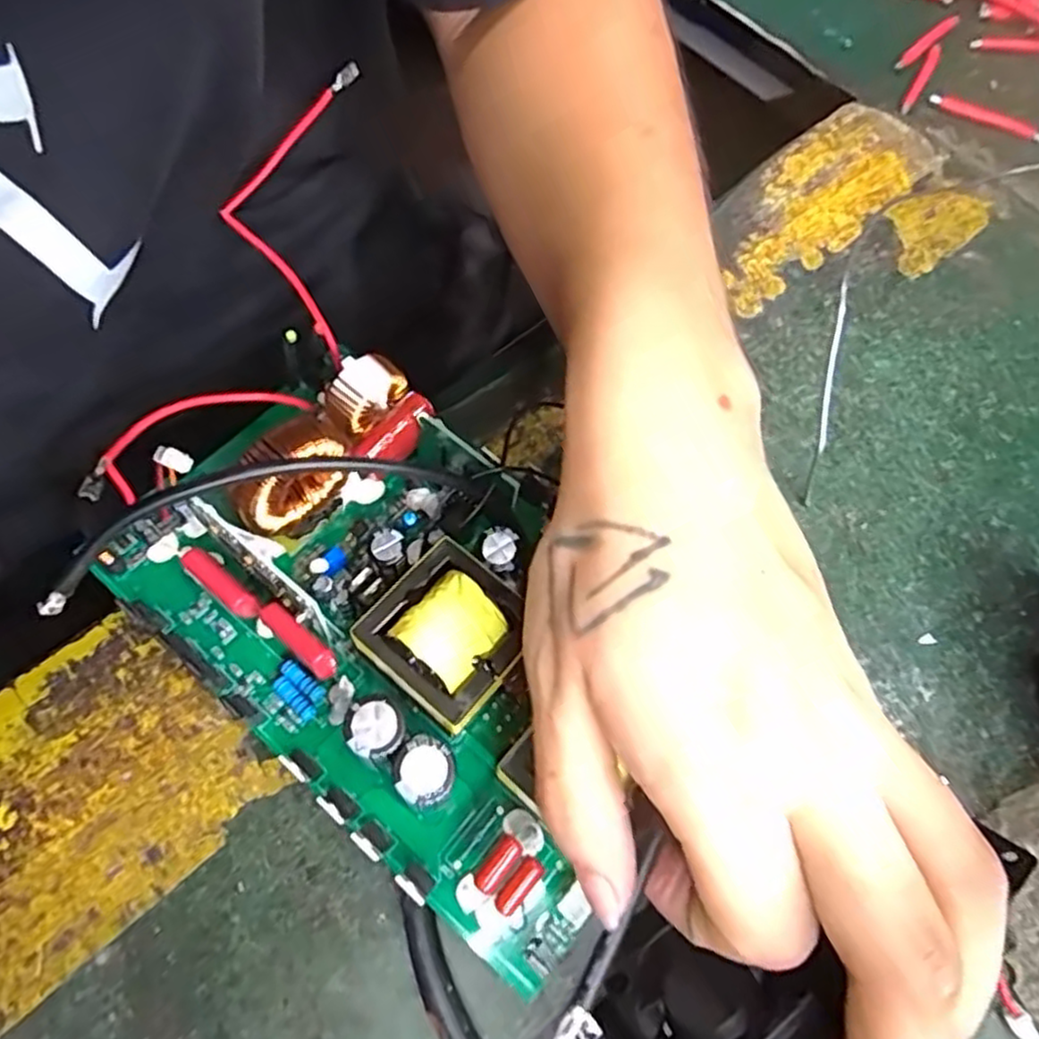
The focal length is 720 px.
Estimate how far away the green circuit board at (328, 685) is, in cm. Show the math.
Opposite edges: (132, 521), (558, 962)
Real size ≈ 20.0 cm
Size in the image = √((558 - 132)² + (962 - 521)²) = 613 px
Depth = focal length × real size / size in the image = 720 × 20.0 / 613 = 23.5 cm
